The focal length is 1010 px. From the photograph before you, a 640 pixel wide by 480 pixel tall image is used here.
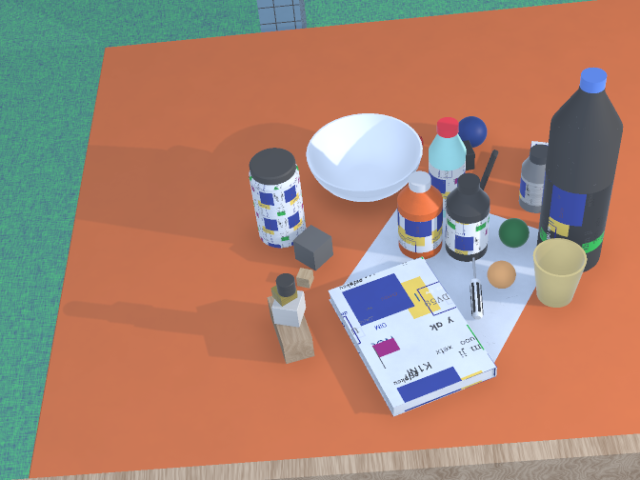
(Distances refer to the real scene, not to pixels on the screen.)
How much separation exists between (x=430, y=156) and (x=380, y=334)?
0.276m

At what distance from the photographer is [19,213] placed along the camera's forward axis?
99.76 inches

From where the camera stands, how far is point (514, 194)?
1523 millimetres

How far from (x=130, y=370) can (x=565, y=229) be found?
0.612 meters

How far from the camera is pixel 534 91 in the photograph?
1685 millimetres

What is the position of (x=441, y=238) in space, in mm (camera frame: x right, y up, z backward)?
(174, 2, -1443)

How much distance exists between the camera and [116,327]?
1.406 meters

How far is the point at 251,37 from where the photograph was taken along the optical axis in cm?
185.8

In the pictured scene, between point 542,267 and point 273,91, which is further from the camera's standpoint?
point 273,91

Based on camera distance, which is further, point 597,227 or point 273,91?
point 273,91

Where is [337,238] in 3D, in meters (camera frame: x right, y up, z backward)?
(0.026, 0.002, -1.490)

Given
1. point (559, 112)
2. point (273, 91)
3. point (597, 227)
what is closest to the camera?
point (559, 112)

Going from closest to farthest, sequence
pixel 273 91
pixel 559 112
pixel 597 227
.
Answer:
pixel 559 112
pixel 597 227
pixel 273 91

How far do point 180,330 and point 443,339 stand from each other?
362 mm

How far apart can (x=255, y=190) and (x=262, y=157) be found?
0.048 meters

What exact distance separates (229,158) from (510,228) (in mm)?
481

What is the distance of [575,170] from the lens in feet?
4.162

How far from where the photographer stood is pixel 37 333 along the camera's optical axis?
2.257 m

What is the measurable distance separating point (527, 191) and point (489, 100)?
0.868ft

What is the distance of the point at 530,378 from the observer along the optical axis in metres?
1.294

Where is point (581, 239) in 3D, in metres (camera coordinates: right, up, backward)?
(0.350, 0.001, -1.356)

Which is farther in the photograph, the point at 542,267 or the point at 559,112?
the point at 542,267

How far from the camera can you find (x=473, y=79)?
1.720 m
